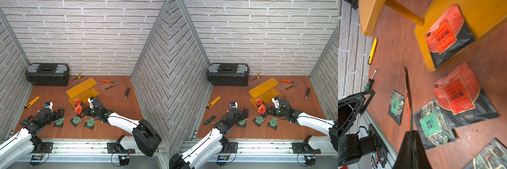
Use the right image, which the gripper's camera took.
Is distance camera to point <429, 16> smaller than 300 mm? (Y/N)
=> Y
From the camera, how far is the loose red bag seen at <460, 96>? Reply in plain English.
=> That's 173 mm.
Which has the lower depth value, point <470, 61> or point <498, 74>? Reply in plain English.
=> Point <498, 74> sits closer.
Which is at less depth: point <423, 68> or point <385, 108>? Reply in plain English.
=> Looks like point <423, 68>.
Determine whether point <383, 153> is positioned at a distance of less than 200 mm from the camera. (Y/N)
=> N
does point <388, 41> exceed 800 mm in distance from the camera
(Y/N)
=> N
